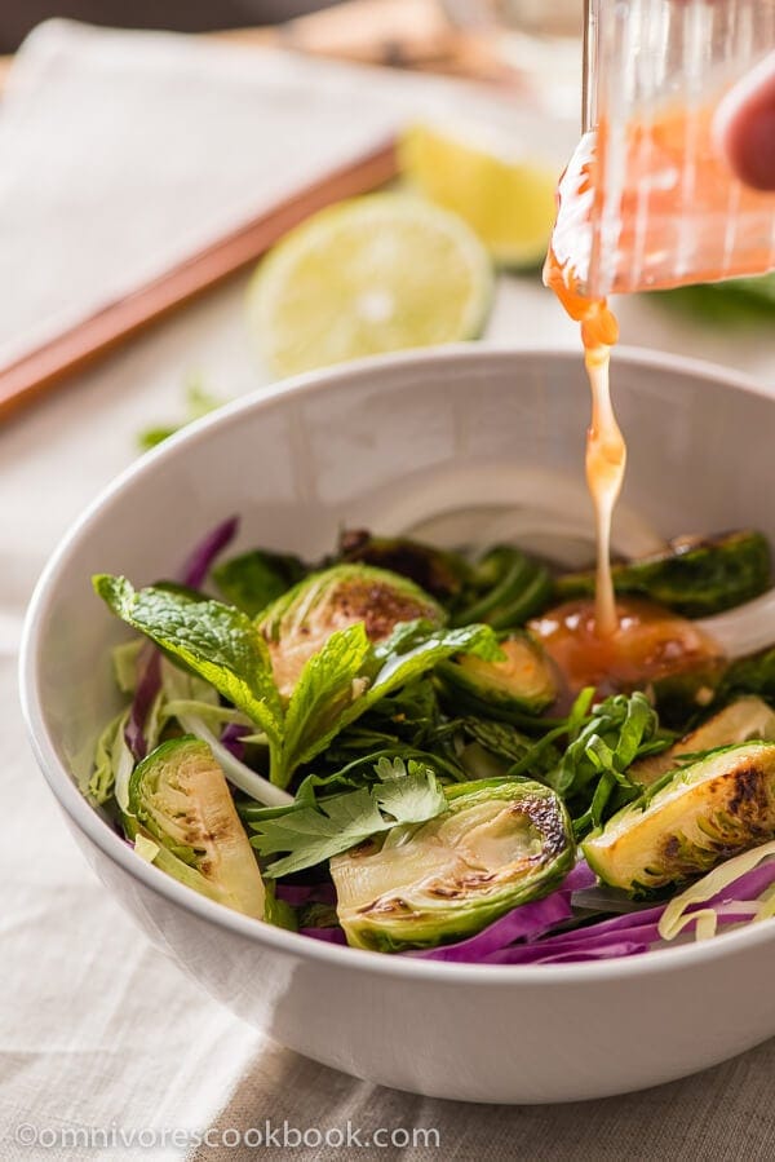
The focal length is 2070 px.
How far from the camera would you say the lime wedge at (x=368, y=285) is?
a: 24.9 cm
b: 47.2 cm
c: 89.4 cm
b
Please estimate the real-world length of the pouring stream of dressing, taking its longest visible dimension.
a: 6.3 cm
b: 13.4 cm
a
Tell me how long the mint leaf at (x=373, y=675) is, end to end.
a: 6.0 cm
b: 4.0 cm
b
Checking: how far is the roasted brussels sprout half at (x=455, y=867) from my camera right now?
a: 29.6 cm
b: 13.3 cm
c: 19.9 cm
a
